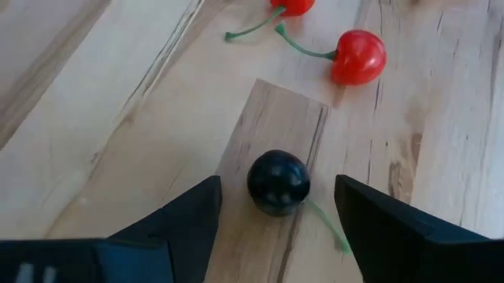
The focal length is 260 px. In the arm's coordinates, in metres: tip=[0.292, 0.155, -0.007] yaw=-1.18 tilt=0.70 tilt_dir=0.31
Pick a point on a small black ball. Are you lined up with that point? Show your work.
Small black ball: at (279, 177)
Going straight down, the gripper lands at: (281, 185)
Error right in the image ~ -0.003 m
Error up in the image ~ 0.001 m
Image right, in the arm's axes = (cos(yaw), sin(yaw)) = (cos(-1.18), sin(-1.18)) = (0.381, -0.925)
Image up, in the arm's axes = (-sin(yaw), cos(yaw)) = (0.925, 0.381)
Move = error right * image right + error up * image up = -0.003 * (0.381, -0.925) + 0.001 * (0.925, 0.381) = (0.000, 0.003) m
Target = tip + move = (0.292, 0.155) + (0.000, 0.003) = (0.292, 0.158) m
Length of the move = sqrt(0.000**2 + 0.003**2) = 0.003 m
Lined up (within 0.02 m)? 0.003 < 0.02, so yes
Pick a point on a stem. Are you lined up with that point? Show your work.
Stem: at (277, 12)
Going straight down, the gripper lands at: (281, 185)
Error right in the image ~ -0.001 m
Error up in the image ~ 0.090 m
Image right, in the arm's axes = (cos(yaw), sin(yaw)) = (cos(-1.18), sin(-1.18)) = (0.381, -0.925)
Image up, in the arm's axes = (-sin(yaw), cos(yaw)) = (0.925, 0.381)
Move = error right * image right + error up * image up = -0.001 * (0.381, -0.925) + 0.090 * (0.925, 0.381) = (0.083, 0.035) m
Target = tip + move = (0.292, 0.155) + (0.083, 0.035) = (0.375, 0.190) m
Length of the move = sqrt(0.083**2 + 0.035**2) = 0.090 m
Lined up (within 0.02 m)? 0.090 >= 0.02, so no
